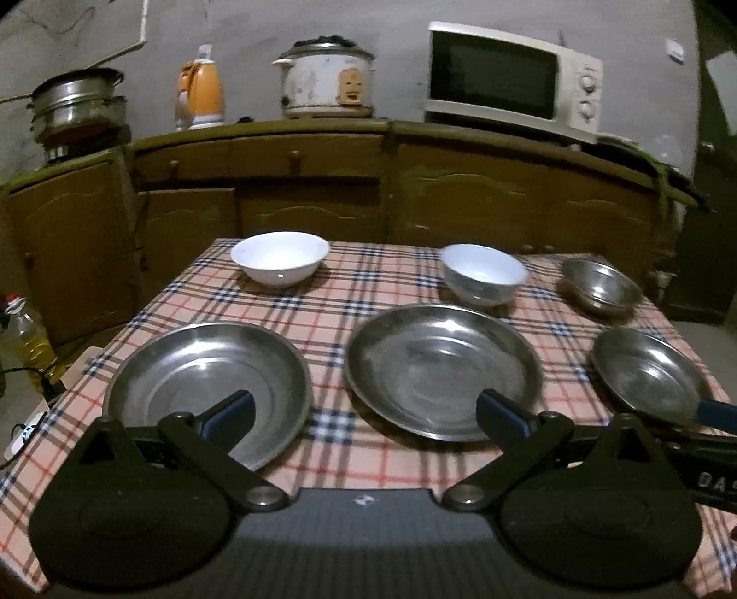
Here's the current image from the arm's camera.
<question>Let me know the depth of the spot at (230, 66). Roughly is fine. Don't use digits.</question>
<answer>ninety-five centimetres</answer>
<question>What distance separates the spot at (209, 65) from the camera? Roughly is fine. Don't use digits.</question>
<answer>seventy-one centimetres</answer>
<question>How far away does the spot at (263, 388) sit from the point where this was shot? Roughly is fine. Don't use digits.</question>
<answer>thirty-two centimetres</answer>
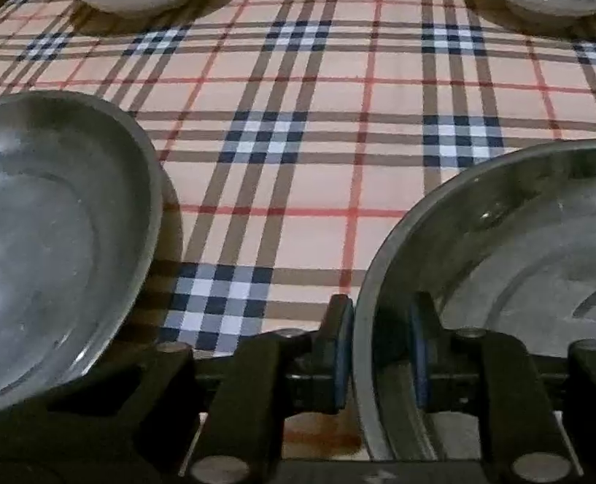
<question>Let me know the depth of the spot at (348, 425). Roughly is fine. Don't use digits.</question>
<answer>sixteen centimetres</answer>
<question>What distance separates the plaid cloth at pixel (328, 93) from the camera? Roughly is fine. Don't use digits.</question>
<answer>twenty-eight centimetres</answer>
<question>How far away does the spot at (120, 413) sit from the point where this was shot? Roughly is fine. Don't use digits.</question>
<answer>eight centimetres</answer>
